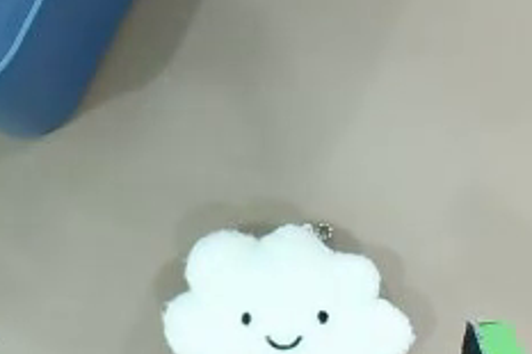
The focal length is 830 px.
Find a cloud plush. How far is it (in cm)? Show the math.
Position in the image: (281, 311)
Edges: (167, 308), (393, 308)
Span in the image = 393 - 167 = 226 px
Real span ≈ 9.7 cm
Depth = focal length · real span / span in the image = 830 · 9.7 / 226 = 35.6 cm
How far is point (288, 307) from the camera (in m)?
0.332
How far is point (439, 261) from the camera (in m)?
0.366
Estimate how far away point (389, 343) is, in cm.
32.9
